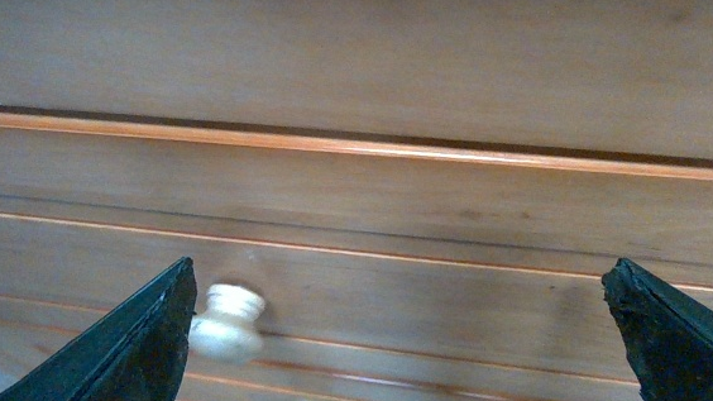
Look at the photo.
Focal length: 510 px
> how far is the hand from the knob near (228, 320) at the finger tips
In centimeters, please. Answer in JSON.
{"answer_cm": 5.6}
